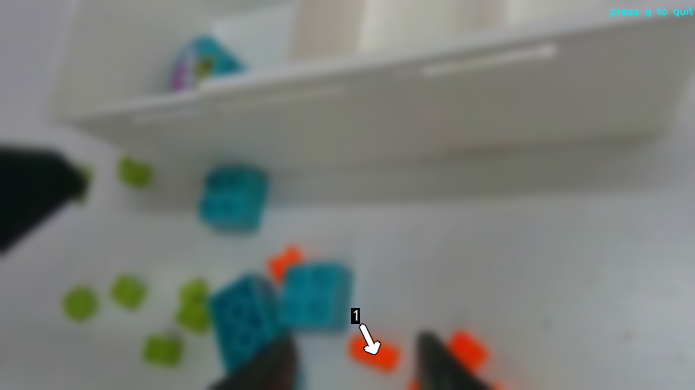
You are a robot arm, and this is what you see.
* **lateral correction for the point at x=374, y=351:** 6 mm right.
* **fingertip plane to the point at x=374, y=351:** 58 mm.
